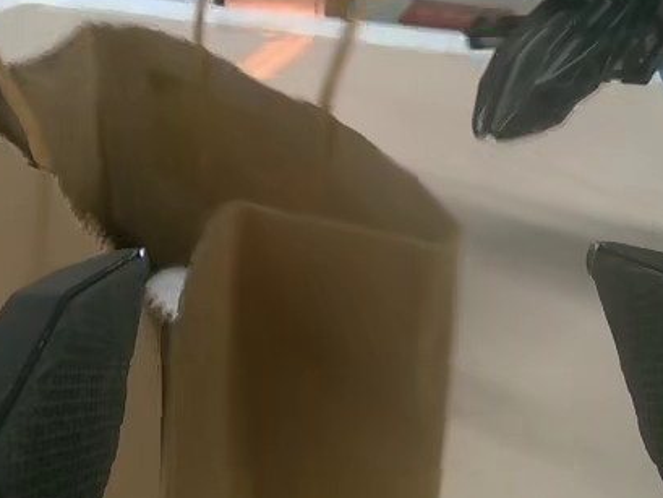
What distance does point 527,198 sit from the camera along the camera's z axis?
0.43 meters

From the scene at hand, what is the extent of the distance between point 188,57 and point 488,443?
0.19 metres

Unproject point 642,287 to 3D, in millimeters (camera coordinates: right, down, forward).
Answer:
(42, 5, 88)

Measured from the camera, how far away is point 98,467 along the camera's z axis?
7.5 centimetres

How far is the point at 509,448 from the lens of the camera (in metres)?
0.26

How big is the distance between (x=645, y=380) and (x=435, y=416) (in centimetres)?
9.8

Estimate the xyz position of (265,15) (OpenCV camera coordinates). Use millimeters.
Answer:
(-85, -300, 813)

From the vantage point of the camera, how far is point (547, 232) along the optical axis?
1.286 feet

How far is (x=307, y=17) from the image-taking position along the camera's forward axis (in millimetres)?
813

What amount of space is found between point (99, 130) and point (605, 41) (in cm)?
20.7

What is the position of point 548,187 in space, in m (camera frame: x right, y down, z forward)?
(0.148, -0.043, 0.441)

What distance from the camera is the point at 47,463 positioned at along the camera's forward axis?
0.06 meters

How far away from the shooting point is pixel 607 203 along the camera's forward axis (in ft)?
1.40

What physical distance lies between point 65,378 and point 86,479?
12 mm

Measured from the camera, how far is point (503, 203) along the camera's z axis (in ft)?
1.37

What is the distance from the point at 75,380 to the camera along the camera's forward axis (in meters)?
0.07
